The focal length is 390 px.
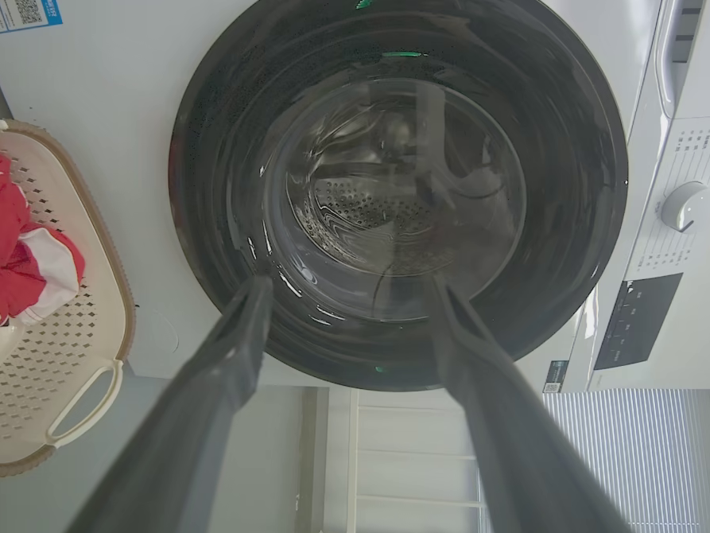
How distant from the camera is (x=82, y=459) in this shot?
612 mm

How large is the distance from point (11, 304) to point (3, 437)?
0.139m

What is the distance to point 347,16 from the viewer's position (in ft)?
1.112

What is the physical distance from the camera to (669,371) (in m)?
0.582

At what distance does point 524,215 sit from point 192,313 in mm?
481

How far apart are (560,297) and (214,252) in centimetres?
41.1

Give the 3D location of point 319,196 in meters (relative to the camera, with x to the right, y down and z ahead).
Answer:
(-0.048, -0.093, 0.517)

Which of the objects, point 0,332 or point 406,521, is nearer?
point 0,332

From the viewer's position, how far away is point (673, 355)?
22.23 inches

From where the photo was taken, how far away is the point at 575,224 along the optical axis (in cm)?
40.5

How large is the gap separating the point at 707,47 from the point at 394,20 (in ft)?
0.981

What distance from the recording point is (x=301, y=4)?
1.100 feet

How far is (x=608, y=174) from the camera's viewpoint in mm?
373

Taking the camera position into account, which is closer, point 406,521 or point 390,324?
point 390,324

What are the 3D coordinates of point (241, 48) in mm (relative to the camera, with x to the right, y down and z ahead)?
(-108, -205, 362)

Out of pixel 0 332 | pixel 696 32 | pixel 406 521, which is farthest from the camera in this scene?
pixel 406 521

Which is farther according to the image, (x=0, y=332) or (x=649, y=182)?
(x=0, y=332)

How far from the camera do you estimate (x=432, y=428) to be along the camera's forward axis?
2016 mm

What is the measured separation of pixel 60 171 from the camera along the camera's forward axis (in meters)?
0.413

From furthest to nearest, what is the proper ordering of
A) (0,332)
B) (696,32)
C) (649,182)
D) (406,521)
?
(406,521), (0,332), (649,182), (696,32)

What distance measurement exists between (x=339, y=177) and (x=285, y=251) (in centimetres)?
12.1

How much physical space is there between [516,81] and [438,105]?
0.282 ft

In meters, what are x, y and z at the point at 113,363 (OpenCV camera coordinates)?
(-0.299, 0.120, 0.485)
